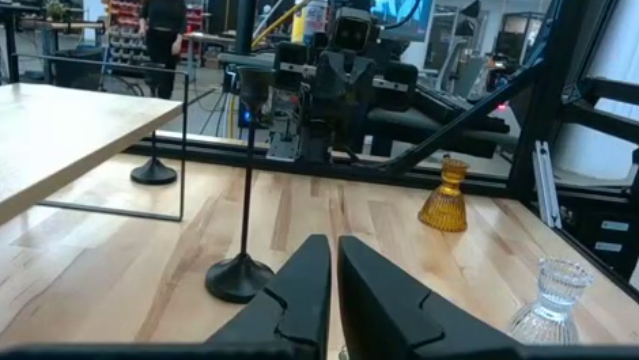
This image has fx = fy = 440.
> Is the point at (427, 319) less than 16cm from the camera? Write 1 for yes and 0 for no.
1
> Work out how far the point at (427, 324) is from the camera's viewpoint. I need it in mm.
65
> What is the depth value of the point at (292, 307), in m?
0.069
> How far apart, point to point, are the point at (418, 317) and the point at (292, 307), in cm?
1.9
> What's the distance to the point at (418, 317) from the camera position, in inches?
2.6
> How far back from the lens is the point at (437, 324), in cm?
6.5
